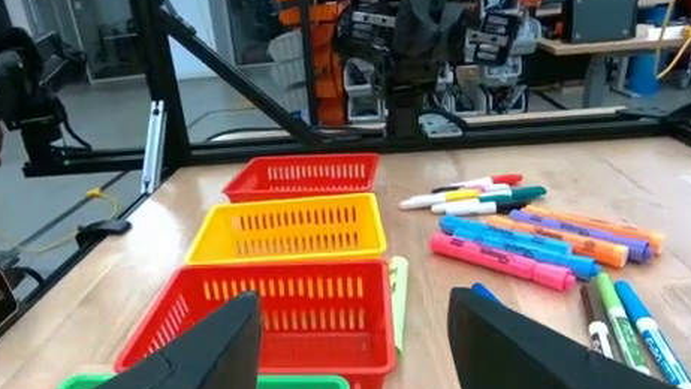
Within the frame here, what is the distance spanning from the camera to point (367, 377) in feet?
0.775

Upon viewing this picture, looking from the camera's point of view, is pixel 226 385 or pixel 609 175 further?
pixel 609 175

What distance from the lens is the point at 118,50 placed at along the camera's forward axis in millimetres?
4968

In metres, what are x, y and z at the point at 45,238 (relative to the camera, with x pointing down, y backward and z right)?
(0.242, -2.524, -1.656)

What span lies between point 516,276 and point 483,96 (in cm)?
208.0

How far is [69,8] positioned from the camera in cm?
485.7

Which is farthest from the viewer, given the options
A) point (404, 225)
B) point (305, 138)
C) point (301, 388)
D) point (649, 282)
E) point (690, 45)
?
point (690, 45)

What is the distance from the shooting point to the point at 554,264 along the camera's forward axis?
403 millimetres

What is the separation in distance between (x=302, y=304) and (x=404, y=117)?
0.442 m

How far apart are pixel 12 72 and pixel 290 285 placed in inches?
22.64

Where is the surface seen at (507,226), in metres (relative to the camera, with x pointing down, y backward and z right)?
(0.031, -0.465, 0.150)

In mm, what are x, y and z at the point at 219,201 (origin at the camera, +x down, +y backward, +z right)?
(9, -612, -163)

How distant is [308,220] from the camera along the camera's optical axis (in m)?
0.453

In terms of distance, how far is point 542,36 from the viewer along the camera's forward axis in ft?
7.609

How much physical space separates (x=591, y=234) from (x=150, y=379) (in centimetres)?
44.1

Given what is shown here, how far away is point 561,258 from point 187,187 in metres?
0.481

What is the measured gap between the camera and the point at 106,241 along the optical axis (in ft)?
1.718

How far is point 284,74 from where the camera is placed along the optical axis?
114.09 inches

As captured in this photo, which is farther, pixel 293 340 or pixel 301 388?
pixel 293 340

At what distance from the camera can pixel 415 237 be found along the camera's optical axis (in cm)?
48.6

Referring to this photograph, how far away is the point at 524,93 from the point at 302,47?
3.923ft

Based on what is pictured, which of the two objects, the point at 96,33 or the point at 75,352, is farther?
the point at 96,33

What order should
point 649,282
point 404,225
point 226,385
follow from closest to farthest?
point 226,385 < point 649,282 < point 404,225
